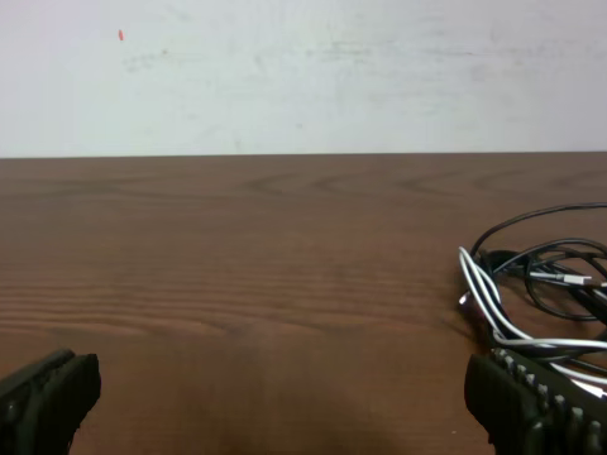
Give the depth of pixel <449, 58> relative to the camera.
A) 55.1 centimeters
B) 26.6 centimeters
A
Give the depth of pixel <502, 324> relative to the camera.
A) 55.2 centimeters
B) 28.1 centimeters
B
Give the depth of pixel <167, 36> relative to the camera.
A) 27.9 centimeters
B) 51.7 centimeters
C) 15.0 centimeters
B
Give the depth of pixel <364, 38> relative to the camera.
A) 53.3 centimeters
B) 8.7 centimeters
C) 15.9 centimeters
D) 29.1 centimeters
A
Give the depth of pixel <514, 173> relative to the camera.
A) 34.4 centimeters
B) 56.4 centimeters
B
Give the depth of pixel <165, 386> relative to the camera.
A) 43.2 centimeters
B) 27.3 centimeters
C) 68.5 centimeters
B
